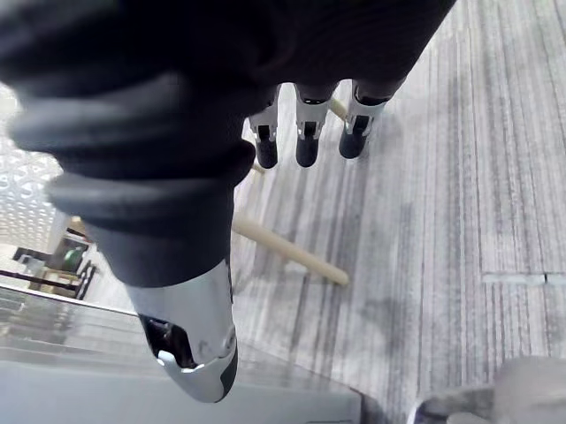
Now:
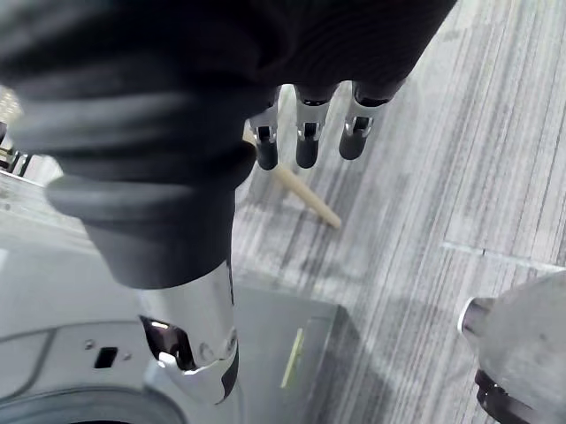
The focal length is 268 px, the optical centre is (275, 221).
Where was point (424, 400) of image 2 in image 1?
out of view
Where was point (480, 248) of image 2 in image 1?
[538, 273]
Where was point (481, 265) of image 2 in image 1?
[549, 298]
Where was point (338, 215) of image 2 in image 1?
[343, 271]
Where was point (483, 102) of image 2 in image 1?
[472, 104]
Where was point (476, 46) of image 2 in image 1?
[445, 59]
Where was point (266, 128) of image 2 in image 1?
on the gripper
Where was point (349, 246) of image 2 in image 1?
[363, 307]
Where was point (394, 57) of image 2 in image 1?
on the gripper
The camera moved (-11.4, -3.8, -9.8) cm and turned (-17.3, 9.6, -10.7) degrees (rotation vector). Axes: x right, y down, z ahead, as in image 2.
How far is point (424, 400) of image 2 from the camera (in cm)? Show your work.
Same point in image 1: out of view, so can't triangulate
Estimated depth ~ 44.0 cm
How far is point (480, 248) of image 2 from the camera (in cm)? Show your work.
Same point in image 1: (538, 273)
Lens distortion: small
Corrected for the turn = (538, 273) rotated by (17.3, -9.6, 10.7) degrees = (451, 227)
Shift in x = 451 - 480 = -29 px
Pixels from centre = 451 - 275 = 176 px
Depth = (focal length * move right - pixels from centre * move ahead) / shift = (268 * (-11.4) - 176 * (-9.8)) / (-29) = (-3055.2 - (-1724.8)) / (-29) = -1330.4 / (-29) = 45.9 cm
